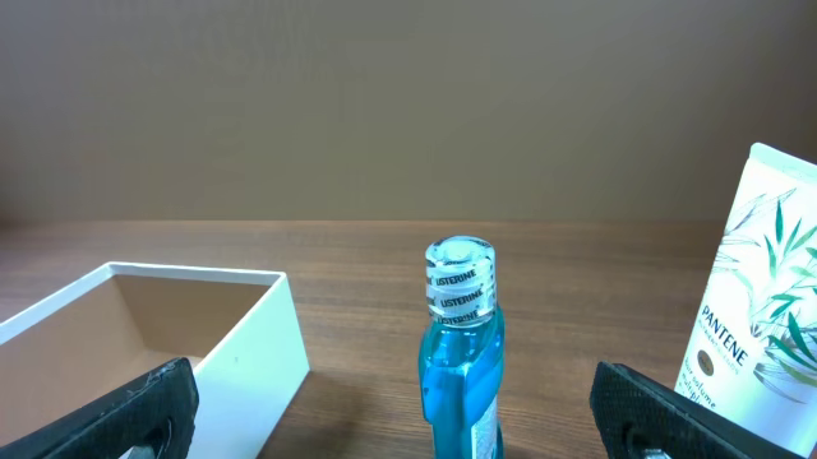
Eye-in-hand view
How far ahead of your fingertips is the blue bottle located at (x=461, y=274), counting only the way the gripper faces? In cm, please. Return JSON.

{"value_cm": 7.5}

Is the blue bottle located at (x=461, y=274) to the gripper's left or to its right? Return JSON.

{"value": "right"}

